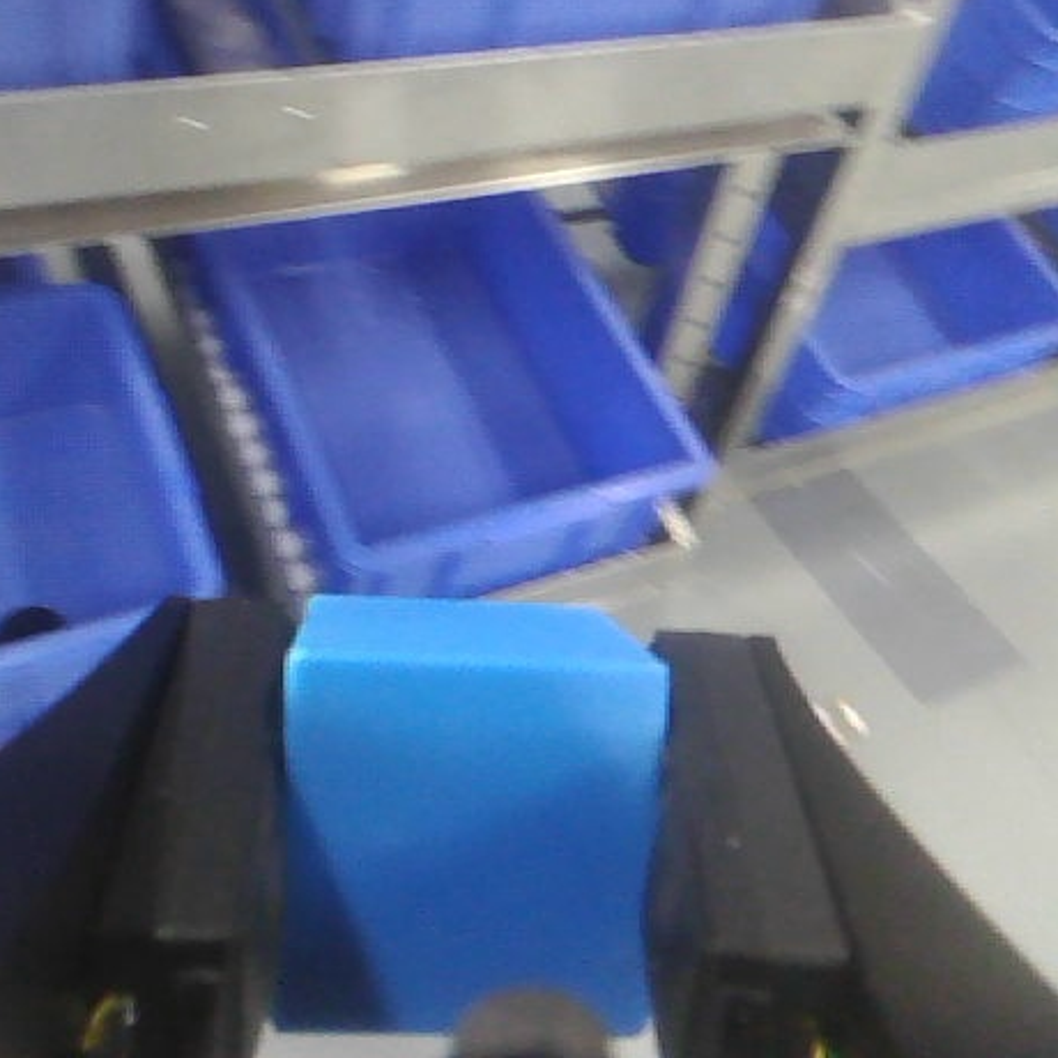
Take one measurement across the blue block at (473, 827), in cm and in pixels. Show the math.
Actual size ~ 4.0 cm
Opposite edges: (469, 1007), (479, 600)
Size in pixels = sqrt((479 - 469)**2 + (1007 - 600)**2) = 407 px
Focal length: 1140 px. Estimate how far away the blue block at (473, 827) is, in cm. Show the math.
Distance = focal length * actual size / size in pixels = 1140 * 4.0 / 407 = 11.2 cm
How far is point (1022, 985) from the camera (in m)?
0.069
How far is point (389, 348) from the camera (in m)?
1.187
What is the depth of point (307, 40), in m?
0.691
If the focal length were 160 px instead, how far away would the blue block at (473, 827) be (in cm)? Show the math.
Distance = focal length * actual size / size in pixels = 160 * 4.0 / 407 = 1.6 cm
